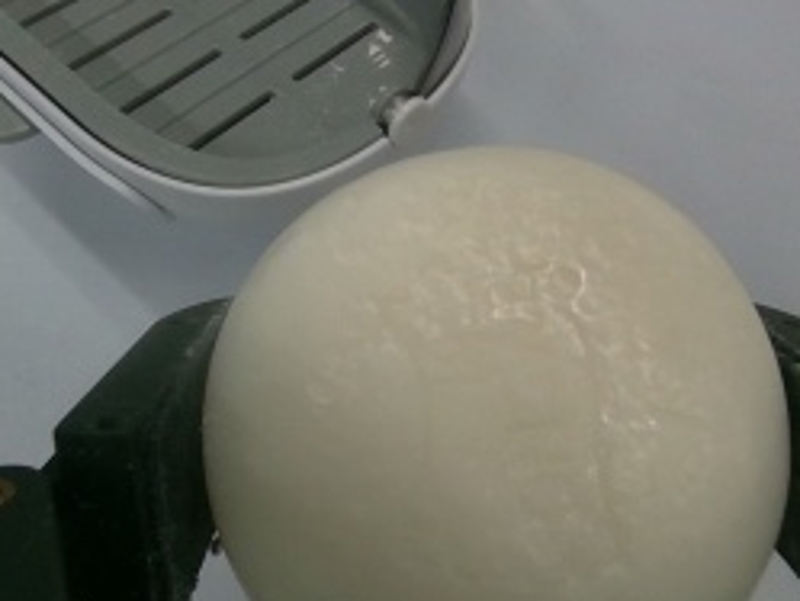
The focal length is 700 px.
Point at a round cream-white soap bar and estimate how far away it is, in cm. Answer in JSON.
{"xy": [499, 435], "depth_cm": 6.8}
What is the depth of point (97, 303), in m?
0.173
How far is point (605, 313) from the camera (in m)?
0.071
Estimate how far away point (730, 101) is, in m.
0.177
